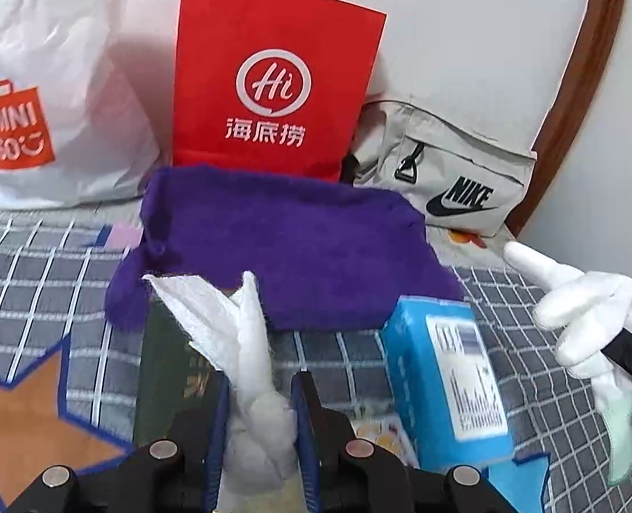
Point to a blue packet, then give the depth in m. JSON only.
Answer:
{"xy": [449, 376], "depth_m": 0.265}

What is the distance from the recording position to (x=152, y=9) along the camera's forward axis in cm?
35.4

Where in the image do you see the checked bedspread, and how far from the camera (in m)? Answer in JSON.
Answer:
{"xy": [23, 296], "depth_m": 0.252}

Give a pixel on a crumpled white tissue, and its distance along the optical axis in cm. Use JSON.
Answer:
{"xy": [230, 330], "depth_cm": 12.8}

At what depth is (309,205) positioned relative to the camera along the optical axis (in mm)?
469

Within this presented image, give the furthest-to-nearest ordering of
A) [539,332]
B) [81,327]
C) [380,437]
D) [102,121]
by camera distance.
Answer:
[539,332], [102,121], [81,327], [380,437]

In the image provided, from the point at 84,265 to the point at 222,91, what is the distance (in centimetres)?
24.6

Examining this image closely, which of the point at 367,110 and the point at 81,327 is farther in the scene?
the point at 367,110

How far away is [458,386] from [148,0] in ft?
1.849

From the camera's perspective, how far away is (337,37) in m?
0.348

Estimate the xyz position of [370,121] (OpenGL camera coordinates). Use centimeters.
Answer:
(8.4, 19.8, -49.1)

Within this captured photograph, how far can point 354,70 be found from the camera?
380mm

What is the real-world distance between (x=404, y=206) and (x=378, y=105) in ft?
0.482

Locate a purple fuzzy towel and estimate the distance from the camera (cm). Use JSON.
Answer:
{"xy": [288, 261], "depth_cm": 38.4}

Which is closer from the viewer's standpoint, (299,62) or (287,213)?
(299,62)

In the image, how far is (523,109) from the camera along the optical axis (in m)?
0.599

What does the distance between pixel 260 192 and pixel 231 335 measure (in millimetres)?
337

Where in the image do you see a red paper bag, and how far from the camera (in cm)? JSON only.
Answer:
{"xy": [276, 77], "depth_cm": 36.8}

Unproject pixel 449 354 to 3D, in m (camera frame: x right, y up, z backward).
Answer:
(0.117, -0.080, -0.281)

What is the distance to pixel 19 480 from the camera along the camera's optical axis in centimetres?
14.4

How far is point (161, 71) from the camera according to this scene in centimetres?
41.6

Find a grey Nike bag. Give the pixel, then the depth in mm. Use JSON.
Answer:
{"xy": [449, 163], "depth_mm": 481}

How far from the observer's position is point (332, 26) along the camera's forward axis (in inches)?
13.31
